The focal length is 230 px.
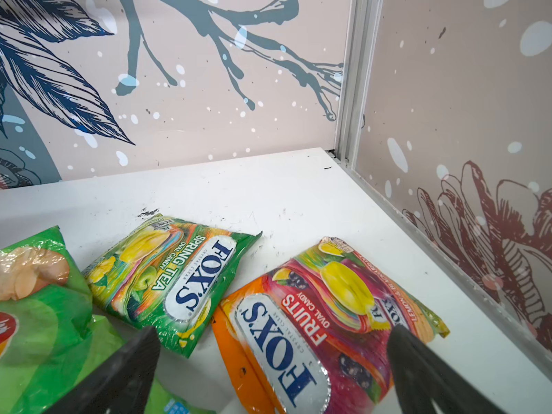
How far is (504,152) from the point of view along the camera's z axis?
0.767ft

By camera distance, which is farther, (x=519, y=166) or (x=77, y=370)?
(x=519, y=166)

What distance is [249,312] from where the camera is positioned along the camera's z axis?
0.663 feet

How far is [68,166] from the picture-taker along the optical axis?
1.402 feet

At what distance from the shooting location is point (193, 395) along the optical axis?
0.17m

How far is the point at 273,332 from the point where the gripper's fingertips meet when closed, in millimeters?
95

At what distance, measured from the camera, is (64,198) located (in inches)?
14.97

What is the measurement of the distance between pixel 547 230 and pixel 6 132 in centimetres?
73.2

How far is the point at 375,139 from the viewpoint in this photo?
44.0cm

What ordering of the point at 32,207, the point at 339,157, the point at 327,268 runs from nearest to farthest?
the point at 327,268 < the point at 32,207 < the point at 339,157

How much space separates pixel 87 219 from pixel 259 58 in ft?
1.22

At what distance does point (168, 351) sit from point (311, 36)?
0.48 metres

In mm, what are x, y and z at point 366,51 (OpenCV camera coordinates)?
(161, -257, 411)

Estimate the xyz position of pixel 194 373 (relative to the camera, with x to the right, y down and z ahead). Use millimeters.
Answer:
(-65, 123, 184)

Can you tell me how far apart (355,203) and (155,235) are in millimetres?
272

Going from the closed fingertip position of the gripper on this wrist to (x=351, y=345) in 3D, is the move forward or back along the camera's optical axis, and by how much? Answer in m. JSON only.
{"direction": "forward", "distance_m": 0.071}

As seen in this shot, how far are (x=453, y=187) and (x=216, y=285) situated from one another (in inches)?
12.01

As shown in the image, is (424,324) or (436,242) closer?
(424,324)

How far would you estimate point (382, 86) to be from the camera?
39.7 centimetres

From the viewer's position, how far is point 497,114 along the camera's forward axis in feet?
0.77

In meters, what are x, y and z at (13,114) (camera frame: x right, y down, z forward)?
(-0.430, -0.142, 0.373)

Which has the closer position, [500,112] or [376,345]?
[376,345]

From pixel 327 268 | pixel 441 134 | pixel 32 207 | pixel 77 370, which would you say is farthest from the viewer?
pixel 32 207

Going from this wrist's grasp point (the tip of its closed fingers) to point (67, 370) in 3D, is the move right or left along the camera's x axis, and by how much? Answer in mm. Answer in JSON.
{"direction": "left", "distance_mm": 122}

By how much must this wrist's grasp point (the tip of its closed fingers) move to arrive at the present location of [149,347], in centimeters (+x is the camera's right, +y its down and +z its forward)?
(-4.8, 0.0, -0.7)

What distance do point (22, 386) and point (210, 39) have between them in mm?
439

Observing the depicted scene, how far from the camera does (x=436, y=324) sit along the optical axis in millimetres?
184
